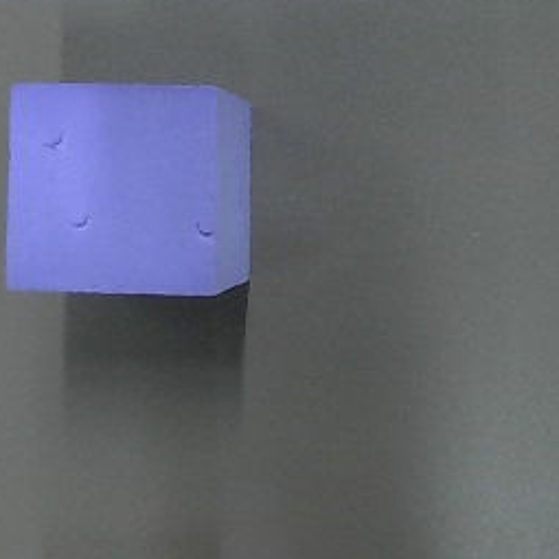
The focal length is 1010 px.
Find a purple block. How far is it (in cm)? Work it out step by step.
Pixel: (130, 176)
Edge pixels: (127, 291), (131, 83)
Size in pixels = sqrt((131 - 127)^2 + (291 - 83)^2) = 208 px
True size: about 5.9 cm
Depth = focal length * true size / size in pixels = 1010 * 5.9 / 208 = 28.6 cm
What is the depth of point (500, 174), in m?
0.337
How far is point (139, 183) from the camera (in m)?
0.288
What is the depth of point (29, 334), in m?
0.352
